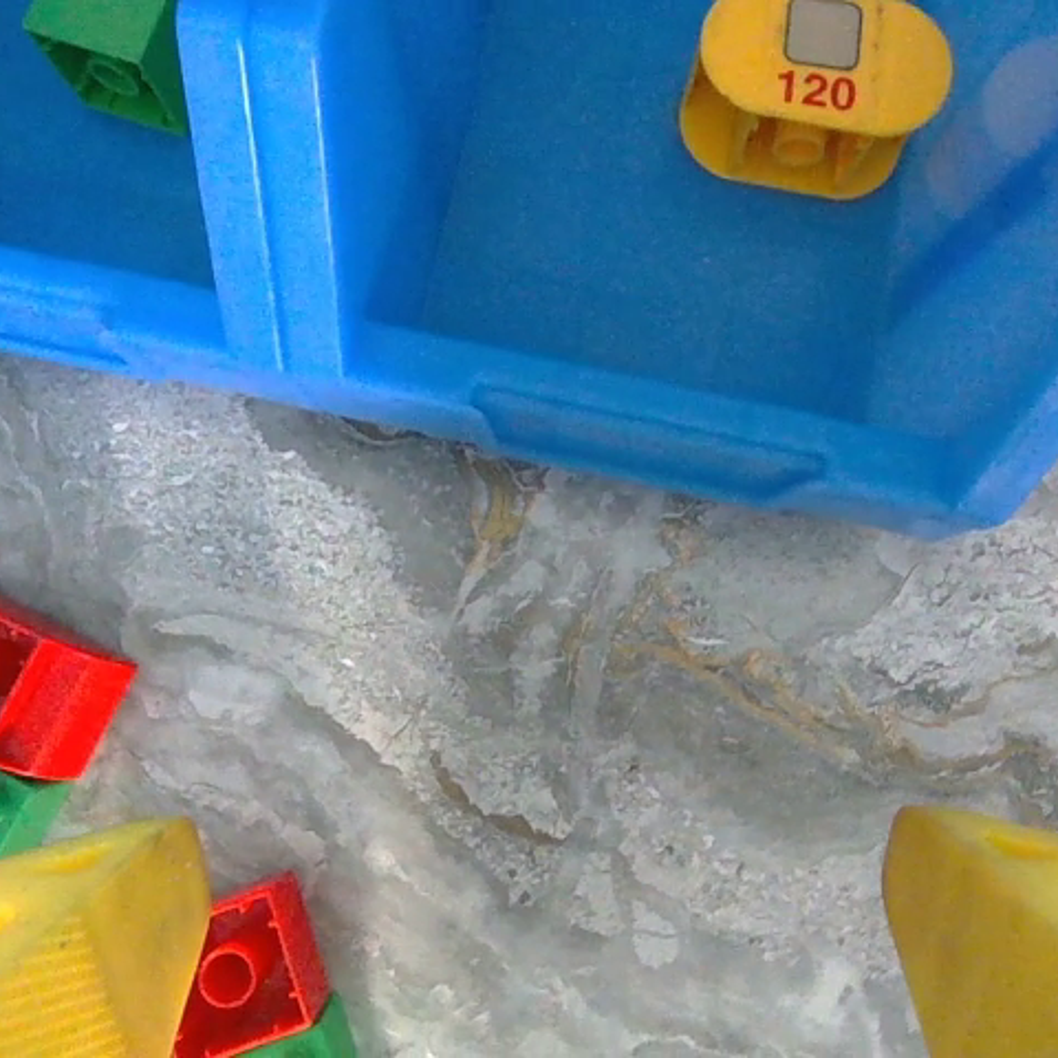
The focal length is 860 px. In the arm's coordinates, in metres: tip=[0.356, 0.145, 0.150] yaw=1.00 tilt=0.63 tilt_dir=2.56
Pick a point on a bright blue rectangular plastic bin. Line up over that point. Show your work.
Bright blue rectangular plastic bin: at (435, 219)
Spot straight below the gripper: (542, 764)
Gap right in the image: about -0.026 m
Gap up in the image: about 0.142 m
Image right, in the arm's axes = (cos(yaw), sin(yaw)) = (cos(1.00), sin(1.00)) = (0.540, 0.841)
Image up, in the arm's axes = (-sin(yaw), cos(yaw)) = (-0.841, 0.540)
Move = gap right * image right + gap up * image up = -0.026 * (0.540, 0.841) + 0.142 * (-0.841, 0.540) = (-0.133, 0.055) m
Target = tip + move = (0.356, 0.145) + (-0.133, 0.055) = (0.223, 0.200) m
Distance to move = sqrt((-0.133)^2 + 0.055^2) = 0.144 m
Lined up before the move (within 0.02 m)? 0.144 >= 0.02, so no
